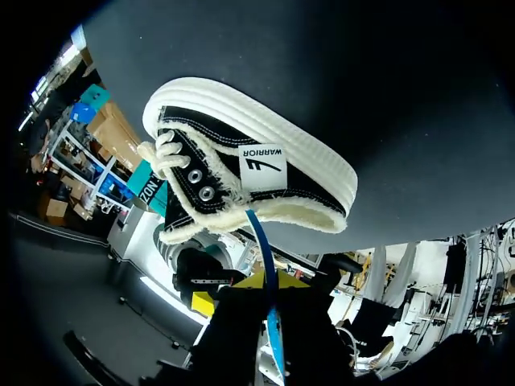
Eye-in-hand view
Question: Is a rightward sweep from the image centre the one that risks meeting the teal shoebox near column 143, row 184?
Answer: no

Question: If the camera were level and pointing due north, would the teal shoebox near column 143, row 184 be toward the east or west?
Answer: west

